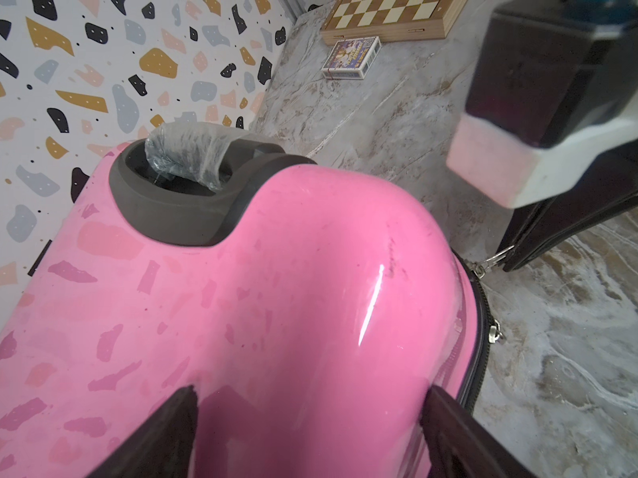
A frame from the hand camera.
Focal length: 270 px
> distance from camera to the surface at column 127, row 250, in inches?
~6 in
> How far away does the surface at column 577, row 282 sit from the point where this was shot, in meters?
~0.23 m
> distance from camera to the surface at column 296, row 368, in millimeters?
~85 mm
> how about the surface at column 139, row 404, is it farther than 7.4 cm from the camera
yes
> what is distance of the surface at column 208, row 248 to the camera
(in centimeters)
~12 cm
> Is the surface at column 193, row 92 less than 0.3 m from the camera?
no
